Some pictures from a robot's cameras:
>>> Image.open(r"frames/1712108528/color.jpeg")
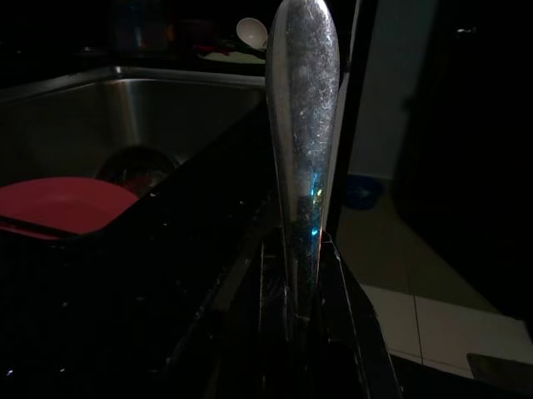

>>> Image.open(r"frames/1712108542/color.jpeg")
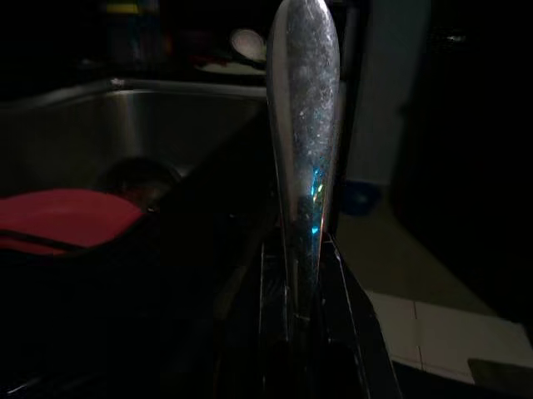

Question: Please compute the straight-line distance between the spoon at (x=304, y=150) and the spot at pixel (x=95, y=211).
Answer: Approx. 46.3cm

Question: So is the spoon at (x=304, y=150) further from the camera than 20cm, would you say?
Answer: No

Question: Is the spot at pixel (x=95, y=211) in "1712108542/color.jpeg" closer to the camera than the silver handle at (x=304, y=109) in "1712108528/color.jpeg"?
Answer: No

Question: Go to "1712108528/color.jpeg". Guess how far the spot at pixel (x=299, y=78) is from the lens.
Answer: Approx. 7.5cm

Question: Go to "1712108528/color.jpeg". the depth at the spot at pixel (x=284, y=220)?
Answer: Approx. 7.5cm

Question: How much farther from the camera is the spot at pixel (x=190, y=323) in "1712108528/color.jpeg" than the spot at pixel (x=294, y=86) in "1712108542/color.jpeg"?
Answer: 4.7cm

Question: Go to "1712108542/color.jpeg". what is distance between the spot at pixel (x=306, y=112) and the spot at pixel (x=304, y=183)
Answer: Approx. 1.6cm

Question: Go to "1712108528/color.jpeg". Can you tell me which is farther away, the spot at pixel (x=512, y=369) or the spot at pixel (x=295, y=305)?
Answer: The spot at pixel (x=512, y=369)

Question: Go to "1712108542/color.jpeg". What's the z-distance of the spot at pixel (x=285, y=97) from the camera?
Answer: Approx. 7.8cm

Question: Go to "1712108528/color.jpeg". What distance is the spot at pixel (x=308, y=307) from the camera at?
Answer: Approx. 7.5cm

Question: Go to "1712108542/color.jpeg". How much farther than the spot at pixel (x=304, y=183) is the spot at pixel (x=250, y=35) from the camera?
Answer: Approx. 72.2cm

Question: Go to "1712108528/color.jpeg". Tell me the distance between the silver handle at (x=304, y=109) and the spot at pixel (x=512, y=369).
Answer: Approx. 124.1cm

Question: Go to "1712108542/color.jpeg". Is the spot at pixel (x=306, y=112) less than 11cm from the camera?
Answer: Yes

